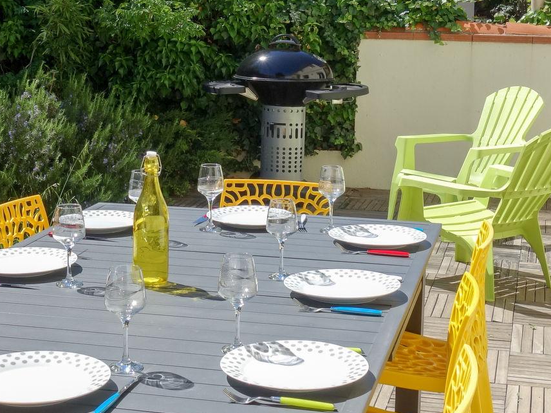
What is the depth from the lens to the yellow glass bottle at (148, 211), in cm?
246.1
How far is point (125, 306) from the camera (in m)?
1.817
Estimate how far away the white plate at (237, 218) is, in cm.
314.1
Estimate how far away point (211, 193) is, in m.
2.924
